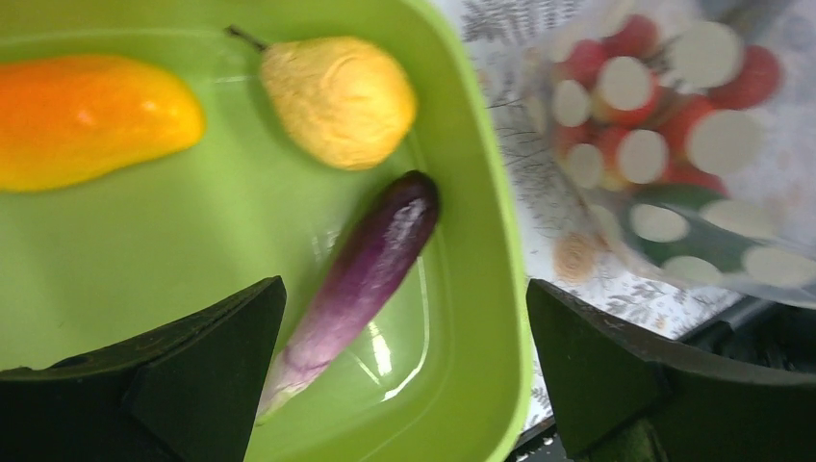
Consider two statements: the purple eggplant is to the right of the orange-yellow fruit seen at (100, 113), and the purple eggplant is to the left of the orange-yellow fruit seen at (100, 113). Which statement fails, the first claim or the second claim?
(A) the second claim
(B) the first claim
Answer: A
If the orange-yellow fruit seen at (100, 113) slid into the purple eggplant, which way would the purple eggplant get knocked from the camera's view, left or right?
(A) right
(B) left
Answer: A
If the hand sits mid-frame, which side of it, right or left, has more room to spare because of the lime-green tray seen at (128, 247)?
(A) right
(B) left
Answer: A
